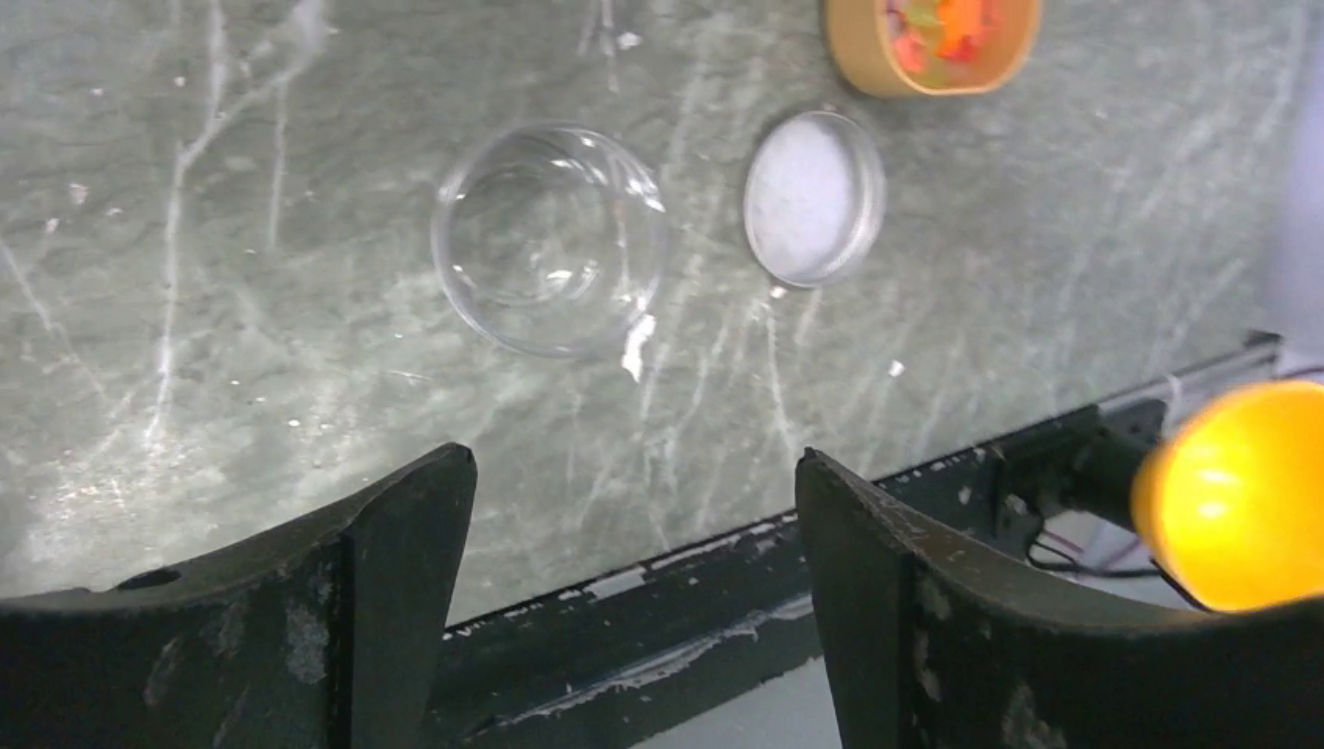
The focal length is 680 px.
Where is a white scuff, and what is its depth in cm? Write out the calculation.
Pixel: (631, 359)
Opposite edges: (629, 372), (646, 316)
Span in the image = √((646 - 629)² + (372 - 316)²) = 59 px
Physical span ≈ 2.9 cm
Distance from the camera = focal length × physical span / span in the image = 680 × 2.9 / 59 = 33.4 cm
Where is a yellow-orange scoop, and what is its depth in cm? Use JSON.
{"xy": [1229, 482], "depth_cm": 21.6}
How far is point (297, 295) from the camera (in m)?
0.255
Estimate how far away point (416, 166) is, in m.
0.260
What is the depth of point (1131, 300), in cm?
50.3
